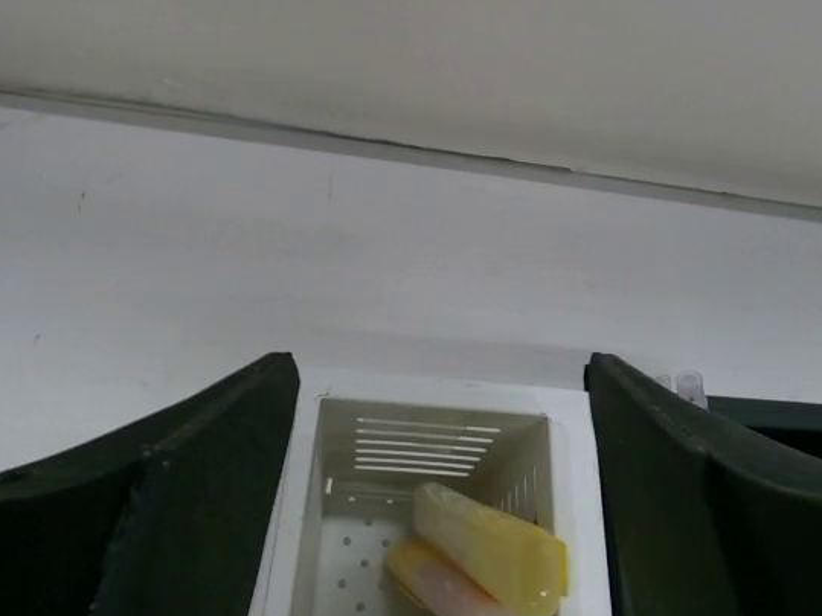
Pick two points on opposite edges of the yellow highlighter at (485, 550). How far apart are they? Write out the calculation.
Actual size ≈ 2.2 cm
Opposite edges: (469, 576), (509, 514)
Apparent size = sqrt((509 - 469)^2 + (576 - 514)^2) = 74 px
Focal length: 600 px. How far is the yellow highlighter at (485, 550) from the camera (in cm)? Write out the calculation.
Depth = focal length * actual size / apparent size = 600 * 2.2 / 74 = 17.8 cm
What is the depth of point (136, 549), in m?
0.078
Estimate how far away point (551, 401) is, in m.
0.197
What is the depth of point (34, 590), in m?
0.061
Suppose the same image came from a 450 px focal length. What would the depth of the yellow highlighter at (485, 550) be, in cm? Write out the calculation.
Depth = focal length * actual size / apparent size = 450 * 2.2 / 74 = 13.4 cm
